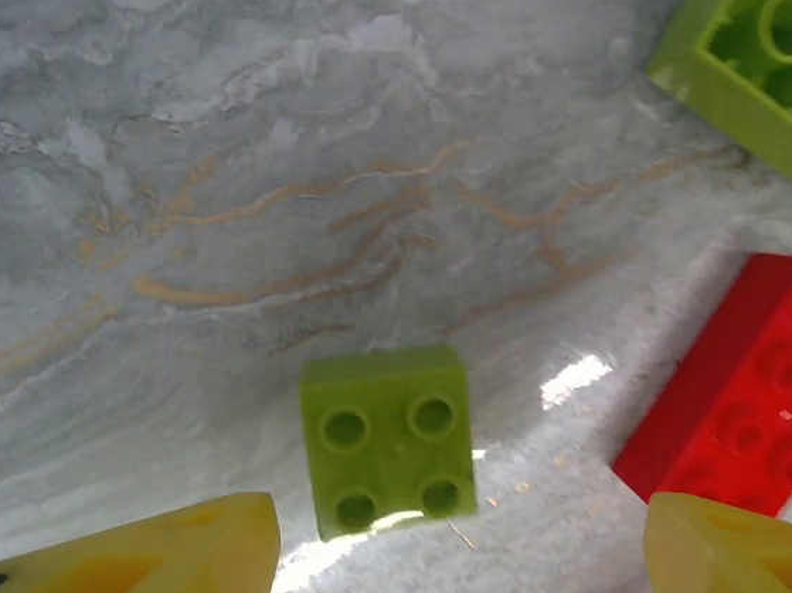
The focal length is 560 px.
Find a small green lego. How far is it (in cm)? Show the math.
Location: (391, 443)
Edge pixels: (307, 452), (470, 428)
Size in the image = √((470 - 307)² + (452 - 428)²) = 165 px
Physical size ≈ 3.0 cm
Depth = focal length · physical size / size in the image = 560 · 3.0 / 165 = 10.2 cm
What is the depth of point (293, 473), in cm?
12.2
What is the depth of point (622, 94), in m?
0.121
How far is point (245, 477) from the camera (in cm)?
12.1
